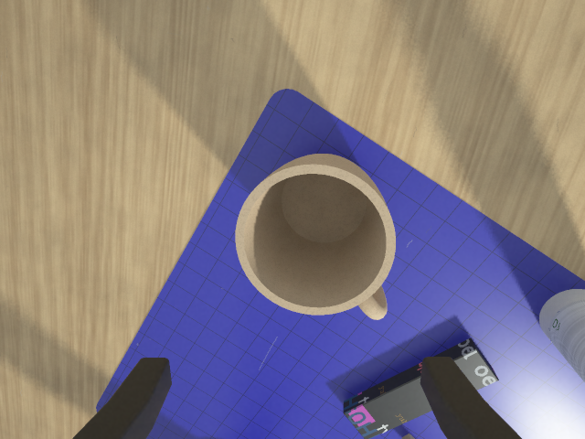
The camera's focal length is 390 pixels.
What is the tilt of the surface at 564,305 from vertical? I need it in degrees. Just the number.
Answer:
1
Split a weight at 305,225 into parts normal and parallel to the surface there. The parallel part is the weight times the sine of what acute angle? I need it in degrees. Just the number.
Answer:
0
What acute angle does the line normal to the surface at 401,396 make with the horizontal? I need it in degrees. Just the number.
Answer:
90
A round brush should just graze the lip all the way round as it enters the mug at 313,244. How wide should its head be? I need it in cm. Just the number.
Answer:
7
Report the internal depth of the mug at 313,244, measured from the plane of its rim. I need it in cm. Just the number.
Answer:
8
